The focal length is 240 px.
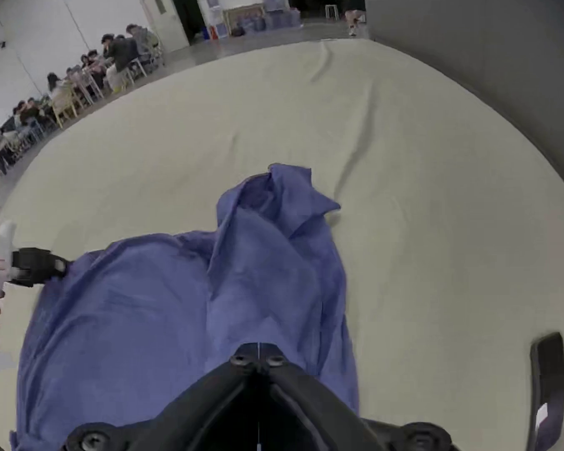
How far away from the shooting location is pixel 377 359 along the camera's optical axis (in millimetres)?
183

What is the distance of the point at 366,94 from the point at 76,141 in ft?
3.593

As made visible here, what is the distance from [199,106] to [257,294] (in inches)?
22.53

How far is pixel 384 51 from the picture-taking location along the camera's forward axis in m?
0.730

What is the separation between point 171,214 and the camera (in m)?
0.323

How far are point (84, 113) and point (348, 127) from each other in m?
5.352

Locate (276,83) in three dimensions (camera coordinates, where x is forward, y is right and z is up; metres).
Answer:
(0.571, -0.005, 0.383)

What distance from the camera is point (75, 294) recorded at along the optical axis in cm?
23.5

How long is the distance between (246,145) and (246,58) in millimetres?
711

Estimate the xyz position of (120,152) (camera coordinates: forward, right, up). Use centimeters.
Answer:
(49.7, -40.9, 19.7)

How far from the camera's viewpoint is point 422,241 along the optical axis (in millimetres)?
247

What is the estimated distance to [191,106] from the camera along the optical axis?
1.879 feet

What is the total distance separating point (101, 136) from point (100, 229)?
533 mm

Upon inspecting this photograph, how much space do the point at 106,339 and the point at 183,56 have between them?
5.823 m

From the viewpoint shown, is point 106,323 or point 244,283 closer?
point 244,283

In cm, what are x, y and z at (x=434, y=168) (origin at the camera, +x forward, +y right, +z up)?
(31.3, 23.4, 8.9)

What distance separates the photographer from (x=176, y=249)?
0.892 ft

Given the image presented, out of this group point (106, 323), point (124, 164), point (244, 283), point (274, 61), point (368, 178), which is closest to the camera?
point (244, 283)

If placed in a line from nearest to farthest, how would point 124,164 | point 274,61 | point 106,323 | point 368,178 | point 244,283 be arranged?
point 244,283, point 106,323, point 368,178, point 124,164, point 274,61

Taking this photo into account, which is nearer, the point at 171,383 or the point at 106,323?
the point at 171,383

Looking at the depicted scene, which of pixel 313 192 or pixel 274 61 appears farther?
pixel 274 61

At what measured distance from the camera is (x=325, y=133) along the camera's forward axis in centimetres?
38.9

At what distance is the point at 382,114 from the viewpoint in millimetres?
413
